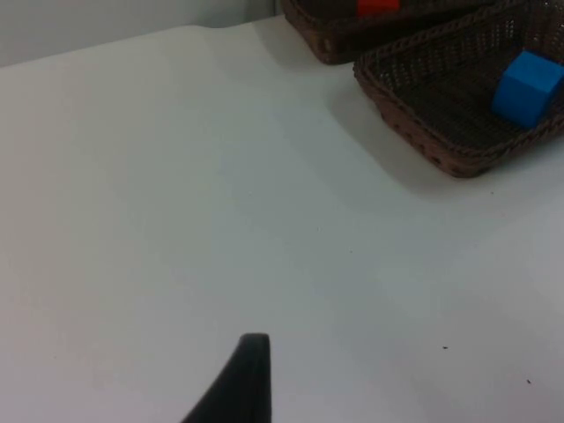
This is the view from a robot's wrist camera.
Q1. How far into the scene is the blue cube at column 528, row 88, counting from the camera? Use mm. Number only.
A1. 546

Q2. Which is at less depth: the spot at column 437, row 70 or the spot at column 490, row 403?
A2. spot at column 490, row 403

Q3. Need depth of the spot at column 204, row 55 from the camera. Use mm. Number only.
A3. 689

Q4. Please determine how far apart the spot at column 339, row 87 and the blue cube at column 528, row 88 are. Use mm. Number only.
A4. 206

